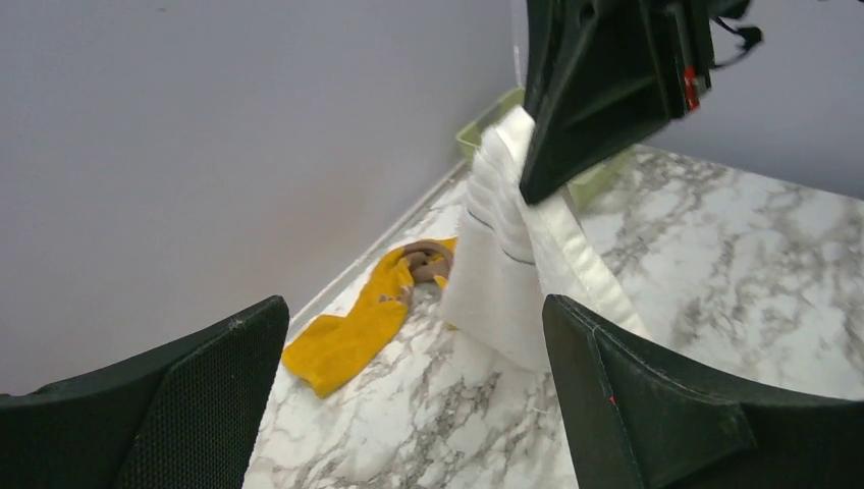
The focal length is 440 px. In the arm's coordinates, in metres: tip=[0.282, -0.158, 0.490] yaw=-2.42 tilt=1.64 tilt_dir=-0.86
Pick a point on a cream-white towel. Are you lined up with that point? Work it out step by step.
Cream-white towel: at (562, 265)
Spot straight below the gripper: below the image
Error right in the image ≈ 0.058 m
Error up in the image ≈ 0.048 m
Image right, in the arm's axes = (cos(yaw), sin(yaw)) = (cos(-2.42), sin(-2.42)) = (-0.751, -0.661)
Image up, in the arm's axes = (-sin(yaw), cos(yaw)) = (0.661, -0.751)
Move = error right × image right + error up × image up = 0.058 × (-0.751, -0.661) + 0.048 × (0.661, -0.751) = (-0.012, -0.074) m
Goal = tip + move = (0.282, -0.158) + (-0.012, -0.074) = (0.270, -0.232) m
Distance to move = √((-0.012)² + (-0.074)²) = 0.075 m
Lined up (within 0.02 m)? 0.075 ≥ 0.02, so no
